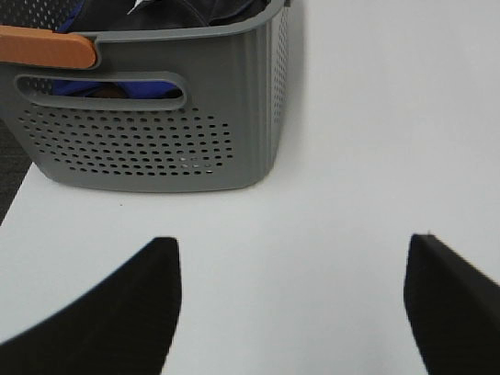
In the wrist cam view, is the orange handle near column 46, row 45 up or down from where the gripper points, and by how much? Measure in cm.
3.1 cm up
I need the approach-axis distance from the fingertips to the grey perforated basket near column 166, row 132. Measure in cm.
roughly 24.8 cm
Does the end effector need a leftward or rightward shift to align with the grey perforated basket near column 166, row 132?
left
How far must the arm move sideways so the gripper is aligned with the orange handle near column 46, row 45? Measure in cm.
15.2 cm left
